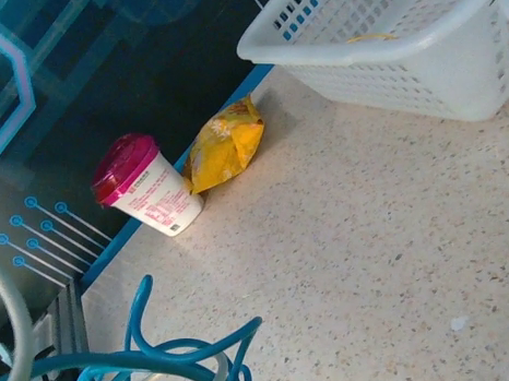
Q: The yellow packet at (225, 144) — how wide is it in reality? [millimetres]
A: It measures about 71 millimetres.
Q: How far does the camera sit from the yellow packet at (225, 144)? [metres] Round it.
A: Looks like 0.48 metres.
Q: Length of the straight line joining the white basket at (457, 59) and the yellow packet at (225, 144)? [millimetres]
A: Looks like 276 millimetres.
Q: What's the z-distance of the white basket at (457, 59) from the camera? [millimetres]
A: The depth is 232 millimetres.
